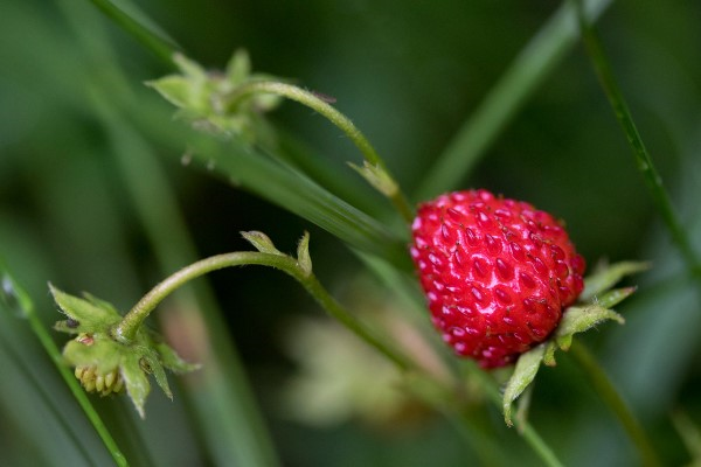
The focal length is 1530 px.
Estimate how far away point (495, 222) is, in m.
0.10
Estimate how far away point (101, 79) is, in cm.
14.7
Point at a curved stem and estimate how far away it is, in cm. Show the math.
Position in the image: (241, 260)
Edges: (152, 288), (411, 363)
Apparent size = √((411 − 152)² + (363 − 288)²) = 270 px
Actual size ≈ 1.7 cm
Depth = focal length × actual size ÷ apparent size = 1530 × 1.7 ÷ 270 = 9.6 cm
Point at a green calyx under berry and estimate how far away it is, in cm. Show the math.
Position in the image: (111, 353)
Edges: (49, 286), (172, 394)
Apparent size = √((172 − 49)² + (394 − 286)²) = 164 px
Actual size ≈ 1.1 cm
Depth = focal length × actual size ÷ apparent size = 1530 × 1.1 ÷ 164 = 10.3 cm
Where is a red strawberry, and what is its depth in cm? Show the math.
Position in the image: (493, 272)
Edges: (437, 197), (542, 340)
Apparent size = √((542 − 437)² + (340 − 197)²) = 177 px
Actual size ≈ 1.2 cm
Depth = focal length × actual size ÷ apparent size = 1530 × 1.2 ÷ 177 = 10.4 cm
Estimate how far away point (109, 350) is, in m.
0.10
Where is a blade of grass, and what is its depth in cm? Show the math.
Position in the image: (284, 189)
Edges: (118, 103), (410, 262)
Apparent size = √((410 − 118)² + (262 − 103)²) = 332 px
Actual size ≈ 2.5 cm
Depth = focal length × actual size ÷ apparent size = 1530 × 2.5 ÷ 332 = 11.5 cm
